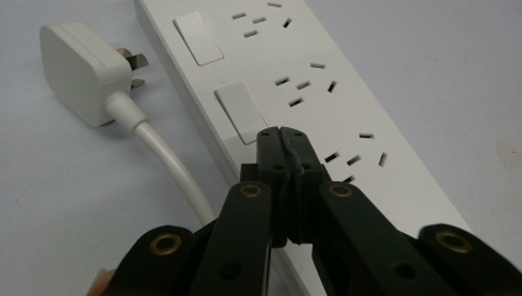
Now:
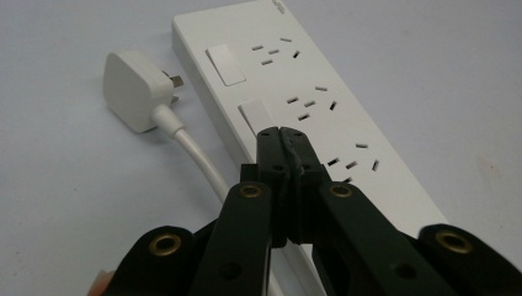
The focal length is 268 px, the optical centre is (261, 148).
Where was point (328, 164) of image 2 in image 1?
[326, 160]
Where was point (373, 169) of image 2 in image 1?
[380, 163]
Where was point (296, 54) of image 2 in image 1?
[286, 23]
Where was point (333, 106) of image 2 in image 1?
[331, 87]
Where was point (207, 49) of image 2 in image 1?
[174, 19]
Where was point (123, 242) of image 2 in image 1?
[79, 262]
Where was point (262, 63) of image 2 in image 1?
[245, 35]
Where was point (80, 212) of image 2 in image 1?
[24, 228]
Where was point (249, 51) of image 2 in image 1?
[228, 20]
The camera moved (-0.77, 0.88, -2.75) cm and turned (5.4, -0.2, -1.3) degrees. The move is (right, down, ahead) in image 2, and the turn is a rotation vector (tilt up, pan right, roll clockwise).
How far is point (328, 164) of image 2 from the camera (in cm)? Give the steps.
Match in image 1: (326, 160)
Lens distortion: small
Corrected for the turn = (326, 160) rotated by (-5.4, 0.2, 1.3) degrees = (327, 187)
Parallax in y = 187 - 164 = 23 px
Pixels from centre = 187 - 148 = 39 px
Depth = (focal length · move down - pixels from centre · move ahead) / parallax = (268 · 0.88 - 39 · (-2.75)) / 23 = (235.84 - (-107.25)) / 23 = 343.09 / 23 = 14.9 cm
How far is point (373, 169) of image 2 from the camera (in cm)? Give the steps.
Match in image 1: (380, 163)
Lens distortion: small
Corrected for the turn = (380, 163) rotated by (-5.4, 0.2, 1.3) degrees = (382, 191)
Parallax in y = 191 - 169 = 22 px
Pixels from centre = 191 - 148 = 43 px
Depth = (focal length · move down - pixels from centre · move ahead) / parallax = (268 · 0.88 - 43 · (-2.75)) / 22 = (235.84 - (-118.25)) / 22 = 354.09 / 22 = 16.1 cm
